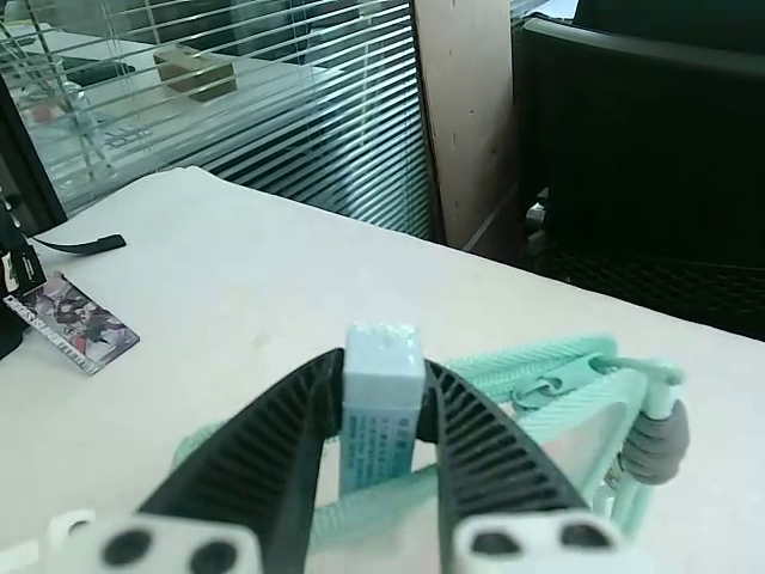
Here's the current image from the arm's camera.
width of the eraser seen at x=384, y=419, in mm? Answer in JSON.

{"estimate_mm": 17}

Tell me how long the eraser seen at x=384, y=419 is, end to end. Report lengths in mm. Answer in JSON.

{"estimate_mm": 39}

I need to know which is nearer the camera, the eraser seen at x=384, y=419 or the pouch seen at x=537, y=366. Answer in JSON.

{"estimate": "eraser"}

